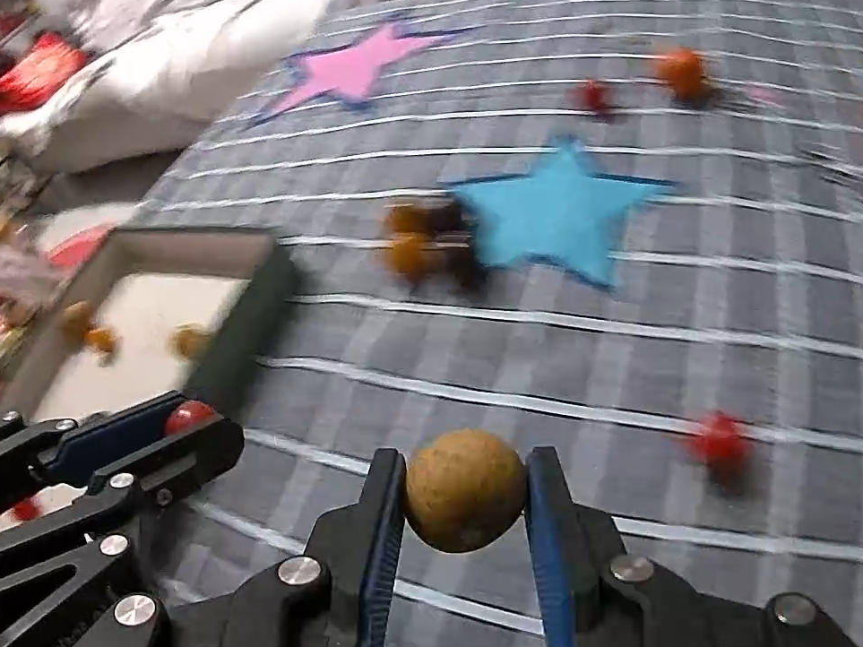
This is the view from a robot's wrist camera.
Starting at the tan round fruit @ <467, 478> in the picture, which direction, left or right, leads horizontally to the red tomato @ <188, 413>?
A. right
B. left
B.
Which way, right or left in the image, would the tan round fruit @ <467, 478> be shoved if the red tomato @ <188, 413> were pushed straight into it?
A. left
B. right
B.
Suppose a depth-based mist overlay is applied to the picture. Which of the red tomato @ <188, 413> or the tan round fruit @ <467, 478> would be hidden less by the mist?
A. the red tomato
B. the tan round fruit
B.
